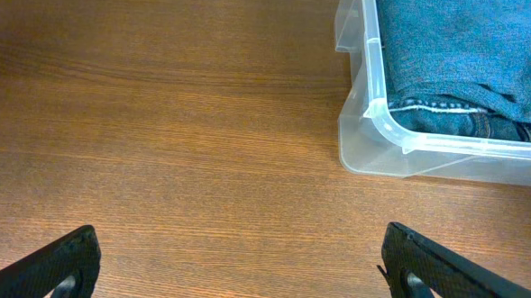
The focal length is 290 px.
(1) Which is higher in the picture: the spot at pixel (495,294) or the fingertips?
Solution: the fingertips
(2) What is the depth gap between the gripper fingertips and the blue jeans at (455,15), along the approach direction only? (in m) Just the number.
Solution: 0.207
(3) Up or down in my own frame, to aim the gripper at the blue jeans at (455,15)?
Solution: up
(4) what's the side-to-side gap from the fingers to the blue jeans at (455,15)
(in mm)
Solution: 188 right
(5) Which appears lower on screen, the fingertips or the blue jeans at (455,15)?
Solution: the fingertips
